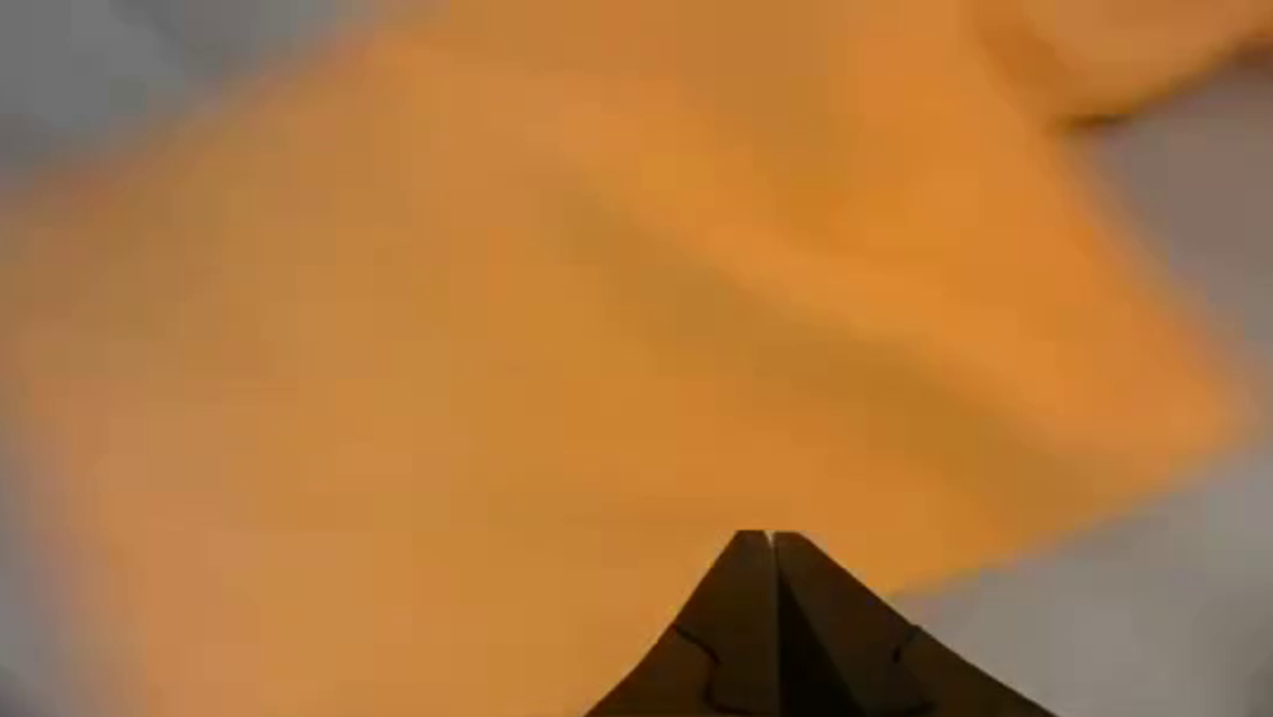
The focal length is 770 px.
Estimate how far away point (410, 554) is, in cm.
21.5
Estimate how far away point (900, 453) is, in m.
0.19
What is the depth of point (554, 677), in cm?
20.6
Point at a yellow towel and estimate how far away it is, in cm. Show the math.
Position in the image: (606, 280)
Opposite edges: (36, 531), (1066, 156)
Size in pixels = sqrt((1066 - 36)**2 + (531 - 156)**2) = 1096 px
Physical size ~ 31.6 cm
Depth = focal length * physical size / size in pixels = 770 * 31.6 / 1096 = 22.2 cm
